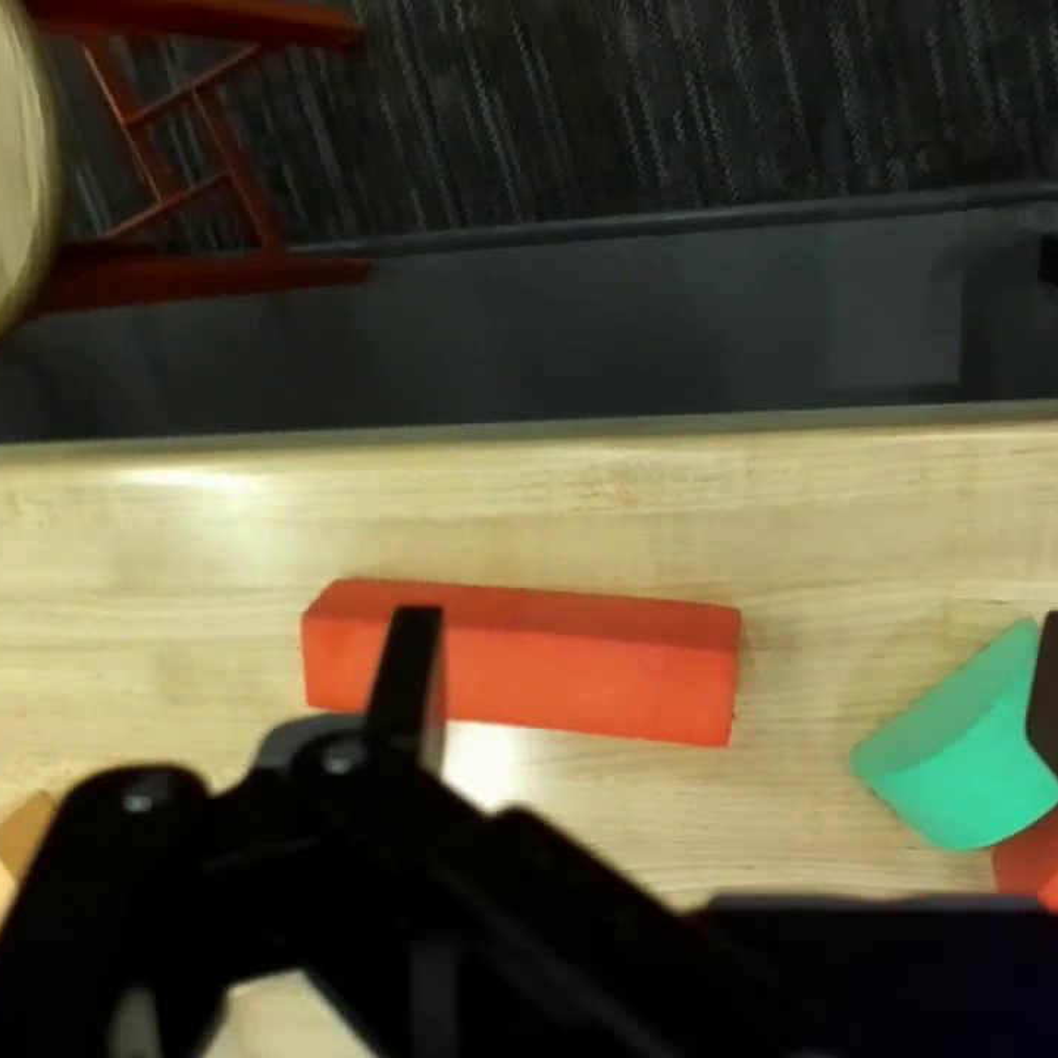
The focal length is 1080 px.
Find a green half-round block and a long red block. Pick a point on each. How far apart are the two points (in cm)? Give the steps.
Green half-round block: at (945, 761), depth ≈ 34.4 cm
Long red block: at (566, 663), depth ≈ 36.2 cm
Offset in the image plane ≈ 12.4 cm
Depth offset = 36.2 - 34.4 = 1.8 cm
Total distance = √(offset in the image plane² + depth offset²) = √(12.4² + 1.8²) = 12.5 cm
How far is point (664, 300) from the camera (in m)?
1.37
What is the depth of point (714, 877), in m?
0.42
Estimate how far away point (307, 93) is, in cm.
141.2
